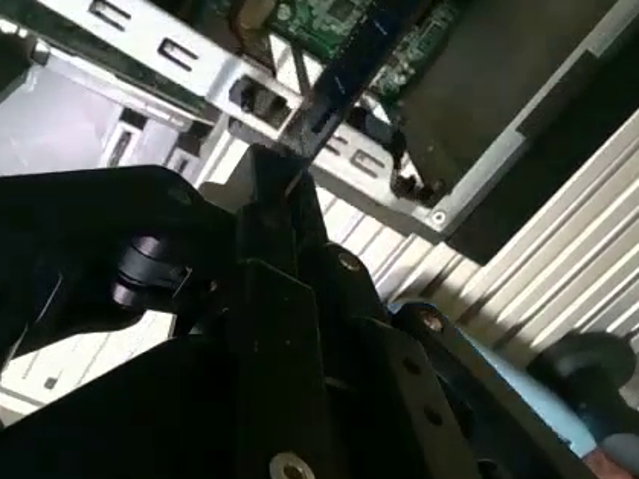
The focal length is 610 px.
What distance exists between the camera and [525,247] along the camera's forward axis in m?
0.43

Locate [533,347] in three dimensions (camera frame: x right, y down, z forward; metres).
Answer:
(0.162, 0.082, 0.486)

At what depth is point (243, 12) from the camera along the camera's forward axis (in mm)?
289

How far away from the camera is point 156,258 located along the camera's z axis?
0.336 feet

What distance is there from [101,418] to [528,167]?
0.561ft

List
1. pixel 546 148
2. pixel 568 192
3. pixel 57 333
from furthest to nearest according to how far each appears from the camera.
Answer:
1. pixel 568 192
2. pixel 546 148
3. pixel 57 333

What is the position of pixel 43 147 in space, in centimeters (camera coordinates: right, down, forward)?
(-16.7, -5.6, 34.7)

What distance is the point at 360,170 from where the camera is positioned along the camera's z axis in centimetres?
19.4

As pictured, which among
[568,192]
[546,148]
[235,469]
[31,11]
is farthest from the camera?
[568,192]

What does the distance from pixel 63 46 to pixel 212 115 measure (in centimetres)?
7.4

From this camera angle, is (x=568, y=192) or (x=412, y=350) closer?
(x=412, y=350)

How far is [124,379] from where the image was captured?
0.241ft

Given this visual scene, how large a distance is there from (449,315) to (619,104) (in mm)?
281

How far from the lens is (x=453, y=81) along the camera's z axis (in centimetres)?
30.6

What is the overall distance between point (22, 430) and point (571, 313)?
0.47 meters

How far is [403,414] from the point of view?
0.08 metres

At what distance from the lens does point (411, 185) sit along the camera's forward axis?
0.724 feet

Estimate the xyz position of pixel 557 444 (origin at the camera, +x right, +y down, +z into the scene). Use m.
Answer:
(0.036, 0.032, 0.099)

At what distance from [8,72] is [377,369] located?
292mm

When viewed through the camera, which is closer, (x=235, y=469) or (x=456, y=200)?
(x=235, y=469)

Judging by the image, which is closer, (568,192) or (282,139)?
(282,139)

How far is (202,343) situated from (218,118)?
0.709ft

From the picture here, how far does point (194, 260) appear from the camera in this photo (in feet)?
0.35
